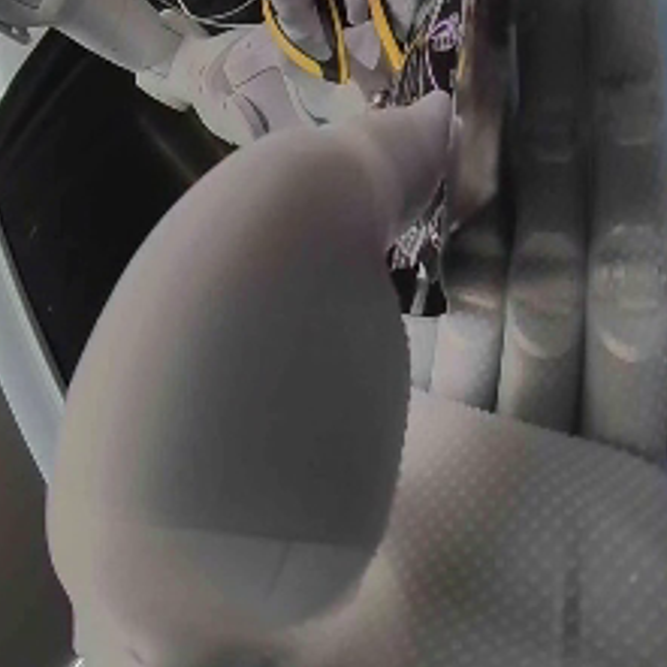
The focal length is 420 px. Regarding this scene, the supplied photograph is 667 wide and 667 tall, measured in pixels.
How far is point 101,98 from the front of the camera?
1.348 metres

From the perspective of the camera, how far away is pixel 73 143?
139.3 cm

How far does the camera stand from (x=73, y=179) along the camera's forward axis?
141.9 centimetres

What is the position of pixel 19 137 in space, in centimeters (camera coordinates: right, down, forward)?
(-144.6, -61.4, 143.6)

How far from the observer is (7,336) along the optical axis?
1412 mm

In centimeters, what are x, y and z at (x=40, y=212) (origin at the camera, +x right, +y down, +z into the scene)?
(-127.7, -34.3, 147.4)

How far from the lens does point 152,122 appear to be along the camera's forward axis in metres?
1.338

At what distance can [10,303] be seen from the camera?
4.846 ft

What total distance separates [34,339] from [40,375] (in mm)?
138

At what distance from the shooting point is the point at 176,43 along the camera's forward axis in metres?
0.425

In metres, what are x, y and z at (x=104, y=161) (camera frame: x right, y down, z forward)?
(-0.912, -0.493, 1.385)

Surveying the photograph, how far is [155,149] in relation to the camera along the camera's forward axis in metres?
1.350

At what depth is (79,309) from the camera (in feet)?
4.930
